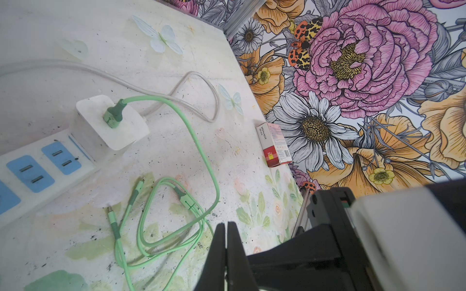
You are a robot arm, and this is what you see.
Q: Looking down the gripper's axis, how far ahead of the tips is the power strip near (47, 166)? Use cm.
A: 6.9
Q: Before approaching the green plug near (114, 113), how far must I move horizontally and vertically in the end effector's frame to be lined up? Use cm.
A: 11.1 to the left; 3.8 up
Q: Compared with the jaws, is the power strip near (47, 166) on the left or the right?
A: left
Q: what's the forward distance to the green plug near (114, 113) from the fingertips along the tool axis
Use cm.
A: 9.2
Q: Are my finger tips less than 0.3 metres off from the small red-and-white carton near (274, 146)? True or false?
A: false
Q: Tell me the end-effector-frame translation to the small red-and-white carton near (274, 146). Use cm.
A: 14.5 to the right; 15.8 down; 39.0 forward
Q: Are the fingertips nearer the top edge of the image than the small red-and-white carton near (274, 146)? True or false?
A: false
